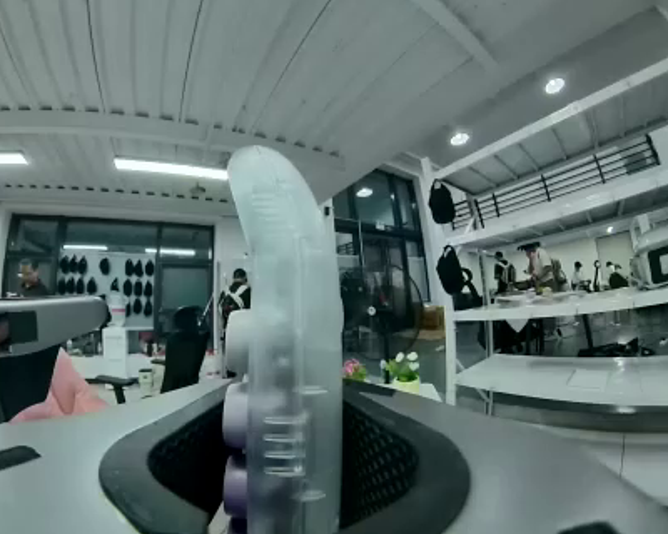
Report the depth difference of point (x=162, y=317) with respect to point (x=366, y=107). Give it in m.

1.18

Point (x=91, y=162) farther than point (x=179, y=35) by? Give it in m.

0.99

Which lies at the greater depth: point (x=433, y=379) or point (x=236, y=254)?

point (x=236, y=254)

Find the distance between point (x=162, y=317) and point (x=97, y=282). Give it in m.

1.19

How far is point (x=97, y=282) from where the picture was taken? Give it in m.

2.84

